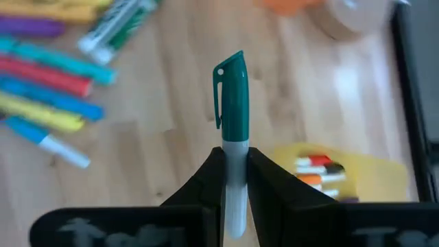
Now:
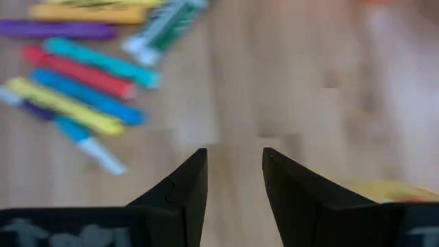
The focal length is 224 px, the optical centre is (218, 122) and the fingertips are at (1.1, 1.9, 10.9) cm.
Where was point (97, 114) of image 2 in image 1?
[55, 113]
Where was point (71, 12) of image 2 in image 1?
[13, 7]
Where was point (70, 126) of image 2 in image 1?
[26, 126]
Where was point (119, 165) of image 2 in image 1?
[84, 159]
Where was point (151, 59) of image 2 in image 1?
[106, 58]
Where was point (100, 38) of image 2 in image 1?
[49, 36]
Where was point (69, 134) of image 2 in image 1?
[25, 133]
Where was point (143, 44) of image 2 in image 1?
[98, 43]
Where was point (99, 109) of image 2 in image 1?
[57, 107]
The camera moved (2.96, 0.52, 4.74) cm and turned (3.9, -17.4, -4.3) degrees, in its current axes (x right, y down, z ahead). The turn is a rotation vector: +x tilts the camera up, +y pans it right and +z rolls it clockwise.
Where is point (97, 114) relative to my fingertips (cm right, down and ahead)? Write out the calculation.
Match in image 1: (55, 113)
Lens distortion: small
With the camera's turn undone = (55, 113) rotated by (-3.9, 17.4, 4.3) degrees = (143, 120)
Shift in x = 143 - 97 = 46 px
Pixels from centre = 143 - 218 = -75 px
Depth = (focal length * move right - pixels from centre * move ahead) / shift = (224 * 2.96 - (-75) * 4.74) / 46 = (663.04 - (-355.5)) / 46 = 1018.54 / 46 = 22.1 cm
Right of the camera = (x - centre x) * depth / focal length = (97 - 218) * 22.1 / 224 = -11.9 cm
Down from the camera = (y - centre y) * depth / focal length = (114 - 122) * 22.1 / 224 = -0.8 cm
From the fingertips = (right, down, depth) - fingertips = (-11.9, -0.8, 22.1) - (1.1, 1.9, 10.9) = (-13.0, -2.7, 11.2) cm
Is that point where the fingertips would close? no
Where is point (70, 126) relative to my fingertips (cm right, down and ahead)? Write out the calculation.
Match in image 1: (26, 126)
Lens distortion: small
With the camera's turn undone = (26, 126) rotated by (-3.9, 17.4, 4.3) degrees = (121, 130)
Shift in x = 121 - 70 = 51 px
Pixels from centre = 121 - 218 = -97 px
Depth = (focal length * move right - pixels from centre * move ahead) / shift = (224 * 2.96 - (-97) * 4.74) / 51 = (663.04 - (-459.78)) / 51 = 1122.82 / 51 = 22.0 cm
Right of the camera: about -14.7 cm
Down from the camera: about 0.4 cm
From the fingertips = (right, down, depth) - fingertips = (-14.7, 0.4, 22.0) - (1.1, 1.9, 10.9) = (-15.8, -1.5, 11.1) cm
Is that point where the fingertips would close? no
